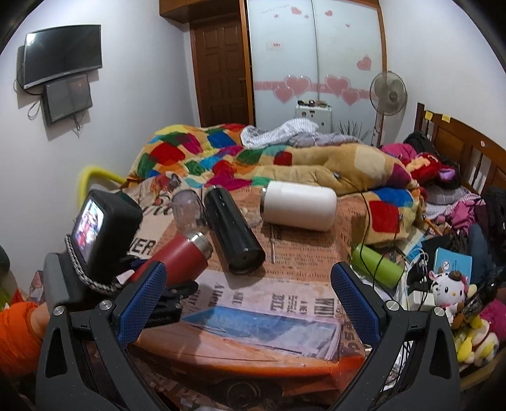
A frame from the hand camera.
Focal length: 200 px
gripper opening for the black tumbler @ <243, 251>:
6 cm
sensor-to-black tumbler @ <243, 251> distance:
28 cm
